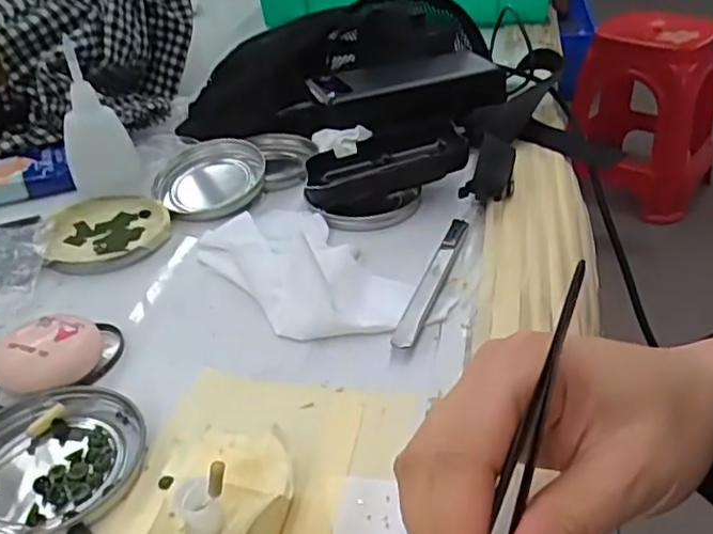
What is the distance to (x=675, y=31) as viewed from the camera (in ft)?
6.028

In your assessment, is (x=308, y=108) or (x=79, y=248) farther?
(x=308, y=108)

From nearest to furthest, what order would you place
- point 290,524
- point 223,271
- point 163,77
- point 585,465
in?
point 585,465, point 290,524, point 223,271, point 163,77

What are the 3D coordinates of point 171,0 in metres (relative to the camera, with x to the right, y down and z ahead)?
(-0.164, -0.237, 0.610)

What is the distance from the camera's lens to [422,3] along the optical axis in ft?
1.979

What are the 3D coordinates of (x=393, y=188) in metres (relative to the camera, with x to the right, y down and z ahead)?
(0.025, -0.053, 0.453)

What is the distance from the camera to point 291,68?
0.579 m

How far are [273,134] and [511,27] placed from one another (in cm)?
35.6

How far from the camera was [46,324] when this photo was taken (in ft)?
1.115

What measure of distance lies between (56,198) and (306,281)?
0.235m

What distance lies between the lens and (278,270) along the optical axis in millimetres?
369

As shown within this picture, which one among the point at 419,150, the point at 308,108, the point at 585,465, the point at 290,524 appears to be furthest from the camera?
the point at 308,108

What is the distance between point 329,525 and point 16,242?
0.918ft

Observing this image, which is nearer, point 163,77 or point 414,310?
point 414,310

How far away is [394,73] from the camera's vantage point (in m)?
0.528

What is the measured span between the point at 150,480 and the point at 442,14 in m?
0.498

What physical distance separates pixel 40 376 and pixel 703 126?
75.94 inches

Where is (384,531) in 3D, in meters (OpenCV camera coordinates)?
(0.011, 0.101, 0.259)

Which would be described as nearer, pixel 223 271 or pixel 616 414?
pixel 616 414

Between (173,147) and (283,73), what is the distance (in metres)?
0.121

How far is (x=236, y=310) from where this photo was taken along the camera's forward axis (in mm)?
377

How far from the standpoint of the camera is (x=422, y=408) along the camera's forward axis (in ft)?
1.018

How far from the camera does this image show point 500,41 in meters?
0.781
